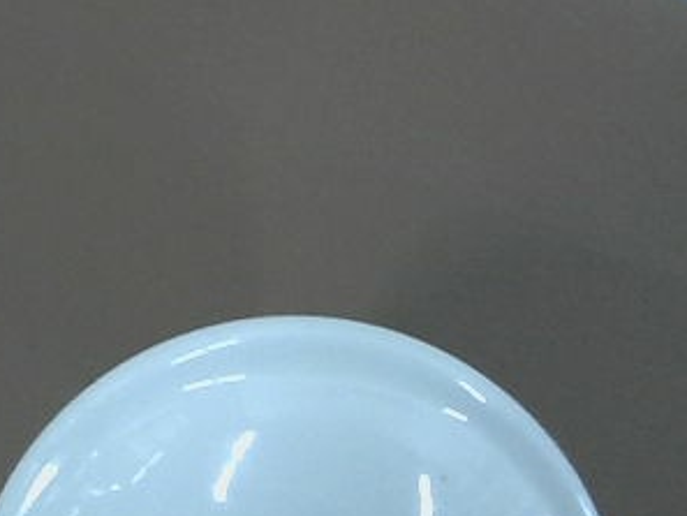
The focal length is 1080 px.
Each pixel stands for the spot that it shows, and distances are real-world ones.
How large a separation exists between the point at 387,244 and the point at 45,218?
88mm

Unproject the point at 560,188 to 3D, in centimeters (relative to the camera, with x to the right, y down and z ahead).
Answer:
(5.7, -1.9, 29.3)

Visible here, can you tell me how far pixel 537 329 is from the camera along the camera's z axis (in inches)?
11.47

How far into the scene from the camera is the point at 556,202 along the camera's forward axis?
0.959 ft

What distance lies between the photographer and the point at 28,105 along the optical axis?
26.5cm

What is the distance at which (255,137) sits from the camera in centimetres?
27.6

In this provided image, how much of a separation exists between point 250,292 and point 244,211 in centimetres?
2.1

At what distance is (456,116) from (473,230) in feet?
0.10

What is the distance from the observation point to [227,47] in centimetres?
27.5

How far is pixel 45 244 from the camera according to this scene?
0.27 metres

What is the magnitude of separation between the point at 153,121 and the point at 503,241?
97mm

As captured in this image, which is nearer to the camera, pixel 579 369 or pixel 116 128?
pixel 116 128

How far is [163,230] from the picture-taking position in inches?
10.71

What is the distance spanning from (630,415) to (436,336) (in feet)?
0.18

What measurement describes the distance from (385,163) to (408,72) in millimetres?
25

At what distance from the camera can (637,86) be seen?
0.973 ft

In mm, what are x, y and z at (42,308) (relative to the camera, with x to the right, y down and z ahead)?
(-75, 13, 266)

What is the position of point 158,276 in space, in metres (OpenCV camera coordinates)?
(-0.047, 0.005, 0.272)

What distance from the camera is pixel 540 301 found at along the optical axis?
0.29 m
